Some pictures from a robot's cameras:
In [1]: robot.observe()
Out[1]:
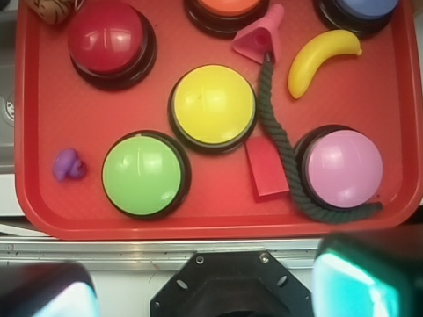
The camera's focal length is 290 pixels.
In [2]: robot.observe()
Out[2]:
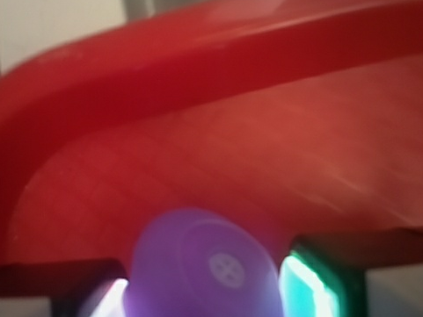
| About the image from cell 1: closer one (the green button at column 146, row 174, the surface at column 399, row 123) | The green button at column 146, row 174. |
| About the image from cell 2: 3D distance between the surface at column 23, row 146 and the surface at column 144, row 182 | 34 mm. |
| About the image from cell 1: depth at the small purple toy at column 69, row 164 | 263 mm. |
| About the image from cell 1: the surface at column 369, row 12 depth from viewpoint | 272 mm. |
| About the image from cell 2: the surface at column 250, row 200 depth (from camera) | 76 mm. |
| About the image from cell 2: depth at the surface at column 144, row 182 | 79 mm. |
